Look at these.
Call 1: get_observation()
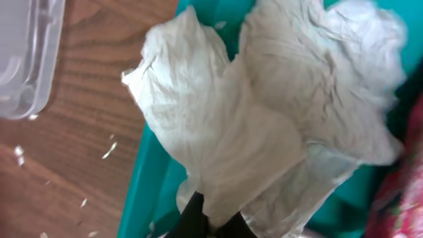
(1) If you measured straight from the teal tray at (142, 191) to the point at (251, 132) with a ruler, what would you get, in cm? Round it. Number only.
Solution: 8
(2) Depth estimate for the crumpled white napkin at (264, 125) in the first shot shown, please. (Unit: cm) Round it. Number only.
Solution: 10
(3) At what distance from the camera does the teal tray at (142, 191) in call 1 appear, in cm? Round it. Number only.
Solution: 14
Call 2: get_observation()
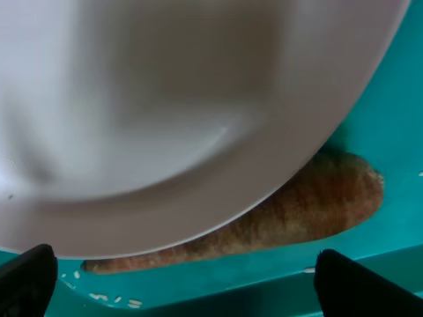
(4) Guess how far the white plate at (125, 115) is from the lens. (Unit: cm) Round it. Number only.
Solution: 10
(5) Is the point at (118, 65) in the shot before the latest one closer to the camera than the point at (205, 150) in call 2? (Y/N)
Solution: N
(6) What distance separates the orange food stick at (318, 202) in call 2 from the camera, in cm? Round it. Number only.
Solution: 8
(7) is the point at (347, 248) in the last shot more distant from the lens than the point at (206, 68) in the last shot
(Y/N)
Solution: Y
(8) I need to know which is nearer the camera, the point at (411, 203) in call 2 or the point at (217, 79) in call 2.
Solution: point at (217, 79) in call 2
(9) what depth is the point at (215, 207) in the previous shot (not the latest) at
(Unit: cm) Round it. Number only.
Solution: 7
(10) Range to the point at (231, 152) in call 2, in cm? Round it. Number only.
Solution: 9
